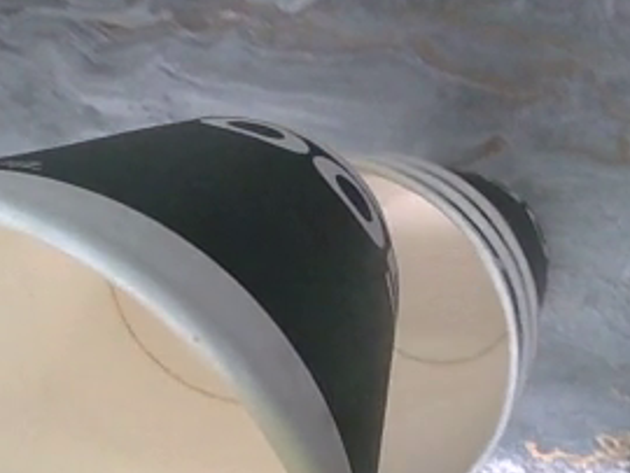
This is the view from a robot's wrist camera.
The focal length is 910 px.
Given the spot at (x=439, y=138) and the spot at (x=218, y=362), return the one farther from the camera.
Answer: The spot at (x=439, y=138) is deeper.
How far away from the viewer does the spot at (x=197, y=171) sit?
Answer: It's about 0.106 metres away.
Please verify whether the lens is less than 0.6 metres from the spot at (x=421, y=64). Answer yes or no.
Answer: yes
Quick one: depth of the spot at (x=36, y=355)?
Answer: The camera is 0.153 metres from the spot at (x=36, y=355).
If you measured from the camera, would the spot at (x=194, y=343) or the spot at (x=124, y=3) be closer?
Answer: The spot at (x=194, y=343) is closest.
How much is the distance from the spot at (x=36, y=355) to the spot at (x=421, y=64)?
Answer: The distance is about 0.225 metres.
